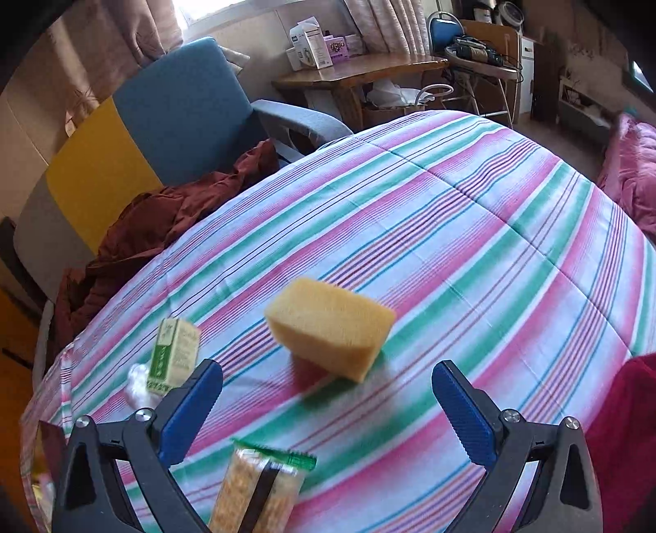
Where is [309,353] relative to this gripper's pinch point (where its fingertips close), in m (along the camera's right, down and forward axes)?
(-0.012, 0.005, 0.026)

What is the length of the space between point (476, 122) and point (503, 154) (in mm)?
109

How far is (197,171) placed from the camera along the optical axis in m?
0.67

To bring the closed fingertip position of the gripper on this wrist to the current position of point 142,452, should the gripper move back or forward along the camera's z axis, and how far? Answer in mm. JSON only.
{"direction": "back", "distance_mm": 85}

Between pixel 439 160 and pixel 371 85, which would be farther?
pixel 371 85

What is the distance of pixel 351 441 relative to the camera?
141mm

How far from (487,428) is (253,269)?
0.23m

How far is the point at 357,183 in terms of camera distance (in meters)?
0.27

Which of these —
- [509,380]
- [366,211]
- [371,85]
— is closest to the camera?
[509,380]

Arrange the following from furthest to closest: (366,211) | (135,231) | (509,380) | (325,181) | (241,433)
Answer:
(135,231), (325,181), (366,211), (241,433), (509,380)

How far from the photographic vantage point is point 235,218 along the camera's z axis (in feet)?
0.97

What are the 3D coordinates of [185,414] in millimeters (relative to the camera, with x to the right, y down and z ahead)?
(-50, 45, 71)

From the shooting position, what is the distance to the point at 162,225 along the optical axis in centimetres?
37.7

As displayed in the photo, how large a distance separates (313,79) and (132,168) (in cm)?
63.0

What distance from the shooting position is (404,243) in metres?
0.21

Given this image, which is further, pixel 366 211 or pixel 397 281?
pixel 366 211

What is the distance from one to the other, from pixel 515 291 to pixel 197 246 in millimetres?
343

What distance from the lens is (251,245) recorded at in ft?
0.85

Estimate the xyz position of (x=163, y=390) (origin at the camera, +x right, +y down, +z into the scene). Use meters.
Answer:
(-0.132, 0.083, 0.162)

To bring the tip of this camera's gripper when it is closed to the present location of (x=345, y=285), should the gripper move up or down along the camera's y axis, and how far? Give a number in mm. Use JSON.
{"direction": "up", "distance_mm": 39}

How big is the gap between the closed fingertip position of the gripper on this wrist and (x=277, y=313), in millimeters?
39

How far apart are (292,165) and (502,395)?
14.22 inches

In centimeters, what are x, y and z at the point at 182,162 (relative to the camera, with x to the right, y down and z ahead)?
(-45.2, -39.2, 62.6)

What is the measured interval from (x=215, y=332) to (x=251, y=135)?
2.377 feet

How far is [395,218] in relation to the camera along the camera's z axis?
228mm

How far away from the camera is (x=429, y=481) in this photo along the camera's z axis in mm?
112

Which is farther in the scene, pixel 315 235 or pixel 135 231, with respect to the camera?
pixel 135 231
